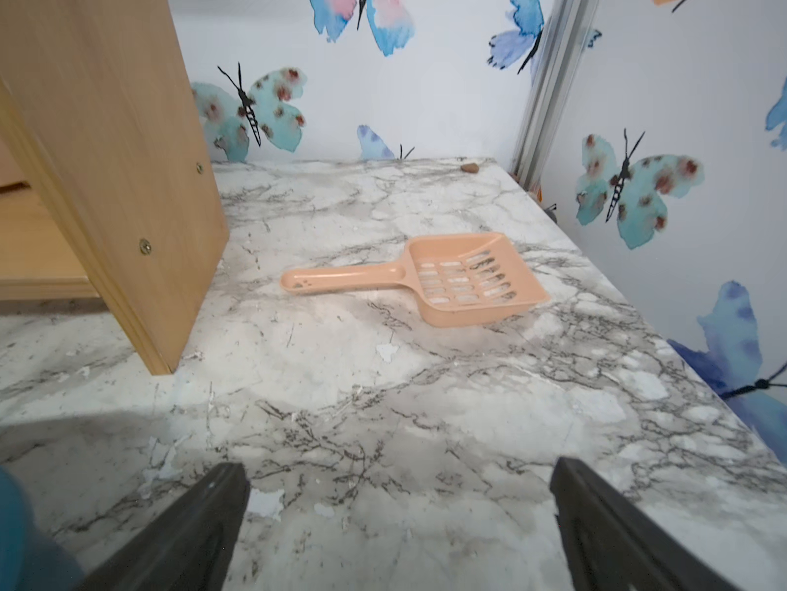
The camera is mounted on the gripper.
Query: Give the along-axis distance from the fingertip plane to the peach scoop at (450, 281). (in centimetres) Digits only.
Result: 19.1
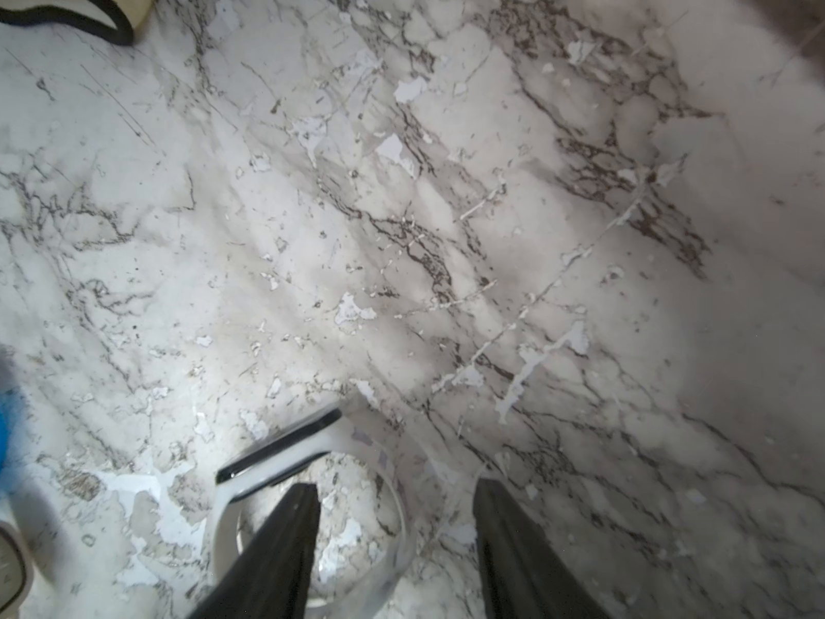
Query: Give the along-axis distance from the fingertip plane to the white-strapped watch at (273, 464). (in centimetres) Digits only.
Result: 2.0
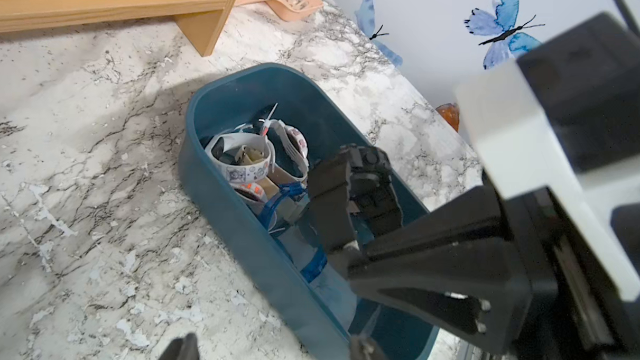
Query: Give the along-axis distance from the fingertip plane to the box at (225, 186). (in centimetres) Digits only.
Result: 13.7
